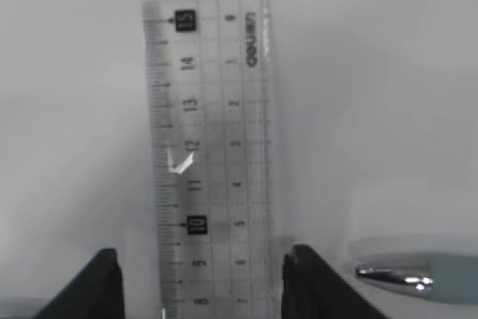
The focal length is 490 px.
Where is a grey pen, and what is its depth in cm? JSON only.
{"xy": [436, 276], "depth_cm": 11.8}
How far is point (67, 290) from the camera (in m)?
0.094
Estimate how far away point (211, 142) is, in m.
0.122
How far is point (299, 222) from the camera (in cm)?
12.8
